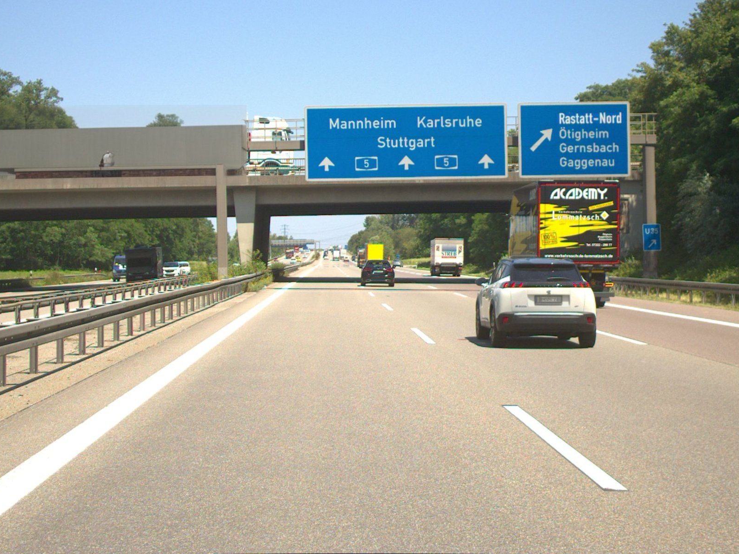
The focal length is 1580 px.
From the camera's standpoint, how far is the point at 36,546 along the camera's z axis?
8.28 meters

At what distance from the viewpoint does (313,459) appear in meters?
11.9

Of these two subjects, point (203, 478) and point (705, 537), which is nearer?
point (705, 537)

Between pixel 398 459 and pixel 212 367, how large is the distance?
32.2ft

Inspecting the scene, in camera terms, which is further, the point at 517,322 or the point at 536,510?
the point at 517,322

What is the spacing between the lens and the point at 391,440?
13172mm

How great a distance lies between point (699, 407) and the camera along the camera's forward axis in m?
16.6

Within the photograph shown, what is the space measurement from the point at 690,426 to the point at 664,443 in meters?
1.40

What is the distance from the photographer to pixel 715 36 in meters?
73.9

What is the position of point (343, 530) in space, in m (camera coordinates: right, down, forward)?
(-0.14, 1.39, 8.74)

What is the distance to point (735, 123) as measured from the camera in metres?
71.9

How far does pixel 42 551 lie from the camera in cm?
812

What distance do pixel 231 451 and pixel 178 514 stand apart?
9.69ft

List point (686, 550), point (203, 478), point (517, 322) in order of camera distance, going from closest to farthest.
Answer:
point (686, 550)
point (203, 478)
point (517, 322)

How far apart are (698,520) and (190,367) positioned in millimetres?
12857

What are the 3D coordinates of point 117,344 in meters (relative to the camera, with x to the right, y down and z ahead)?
(-4.21, 1.13, 26.39)

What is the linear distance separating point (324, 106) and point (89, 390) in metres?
57.8

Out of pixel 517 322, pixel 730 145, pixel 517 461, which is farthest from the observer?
pixel 730 145

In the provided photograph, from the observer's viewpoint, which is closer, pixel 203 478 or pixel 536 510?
pixel 536 510

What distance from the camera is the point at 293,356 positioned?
79.2 feet

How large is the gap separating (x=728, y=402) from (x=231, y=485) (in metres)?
8.02

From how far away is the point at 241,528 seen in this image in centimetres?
884

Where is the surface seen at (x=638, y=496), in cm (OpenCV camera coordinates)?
(172, 140, 1016)
